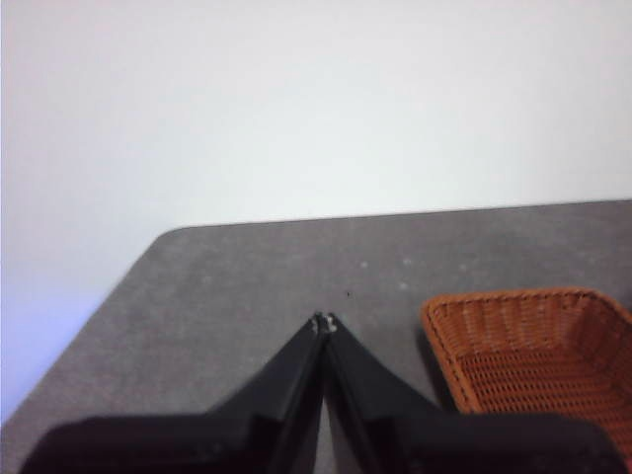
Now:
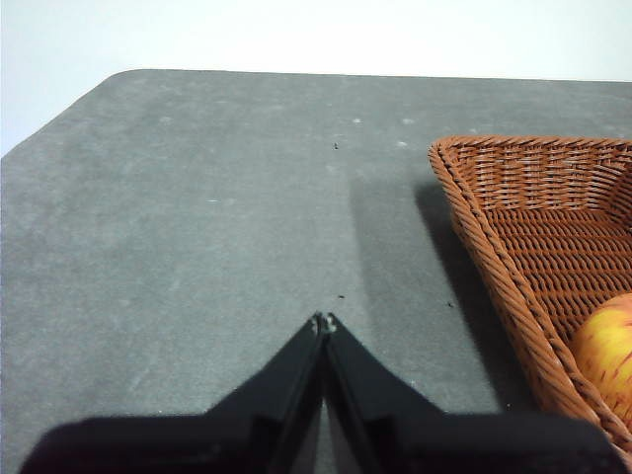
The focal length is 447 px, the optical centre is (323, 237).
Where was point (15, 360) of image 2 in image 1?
out of view
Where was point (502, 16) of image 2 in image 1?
[477, 161]
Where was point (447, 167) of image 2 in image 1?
[435, 328]
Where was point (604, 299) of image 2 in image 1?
hidden
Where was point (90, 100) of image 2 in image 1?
[143, 264]
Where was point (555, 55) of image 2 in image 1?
[529, 186]
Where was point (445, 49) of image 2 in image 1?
[434, 190]
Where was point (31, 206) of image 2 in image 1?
[109, 377]
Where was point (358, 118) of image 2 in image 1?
[365, 263]
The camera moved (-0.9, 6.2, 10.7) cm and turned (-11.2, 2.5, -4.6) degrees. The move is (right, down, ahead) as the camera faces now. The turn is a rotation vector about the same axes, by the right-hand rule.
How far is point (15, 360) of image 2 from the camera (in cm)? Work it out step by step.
Same point in image 1: out of view, so can't triangulate
Estimated depth ~ 25.6 cm
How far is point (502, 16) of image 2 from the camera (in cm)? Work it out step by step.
Same point in image 1: (477, 161)
Lens distortion: small
Corrected for the turn = (477, 161) rotated by (11.2, -2.5, 4.6) degrees = (472, 81)
Shift in y = 81 - 16 = 65 px
Pixels from centre = 81 - 237 = -156 px
Depth = (focal length * move down - pixels from centre * move ahead) / shift = (447 * 6.2 - (-156) * 10.7) / 65 = (2771.4 - (-1669.2)) / 65 = 4440.6 / 65 = 68.3 cm
